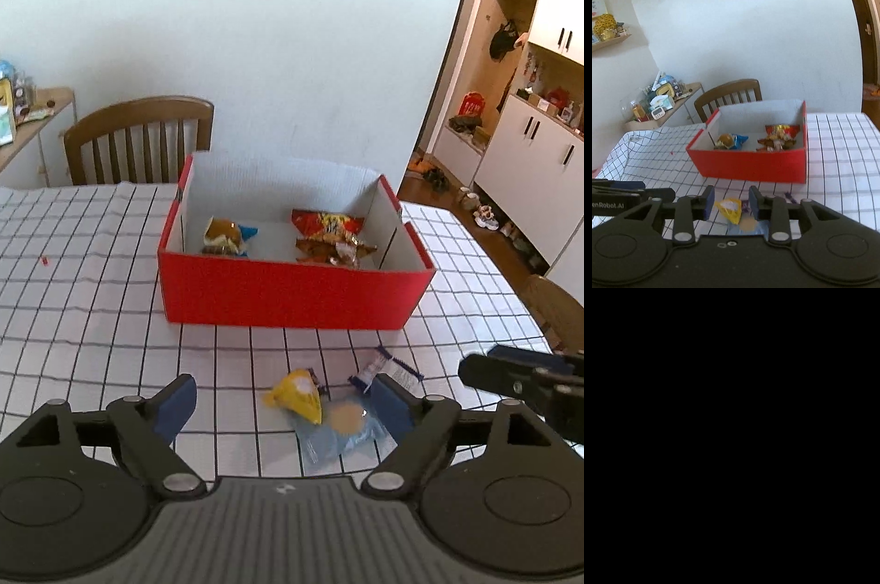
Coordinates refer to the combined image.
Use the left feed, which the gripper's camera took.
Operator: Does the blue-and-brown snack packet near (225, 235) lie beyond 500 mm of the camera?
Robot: nope
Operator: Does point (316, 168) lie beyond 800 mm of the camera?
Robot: nope
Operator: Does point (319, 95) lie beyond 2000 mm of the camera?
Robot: nope
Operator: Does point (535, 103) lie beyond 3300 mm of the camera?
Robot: nope
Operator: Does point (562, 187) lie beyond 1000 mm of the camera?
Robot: yep
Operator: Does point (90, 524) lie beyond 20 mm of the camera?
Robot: yep
